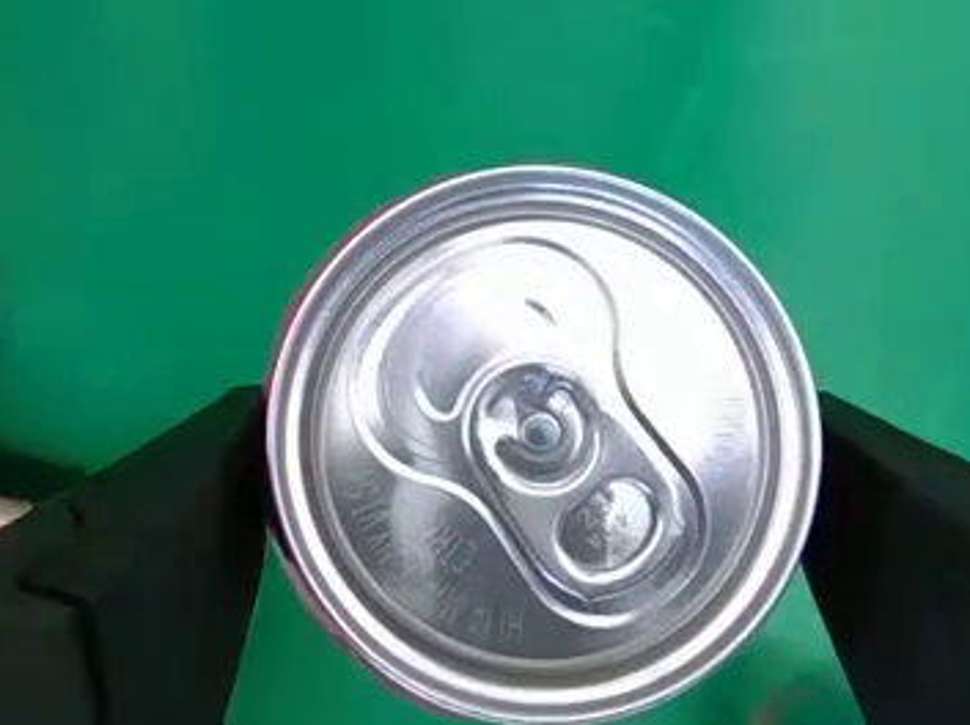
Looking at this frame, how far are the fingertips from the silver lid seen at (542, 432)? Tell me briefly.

I estimate 1.9 centimeters.

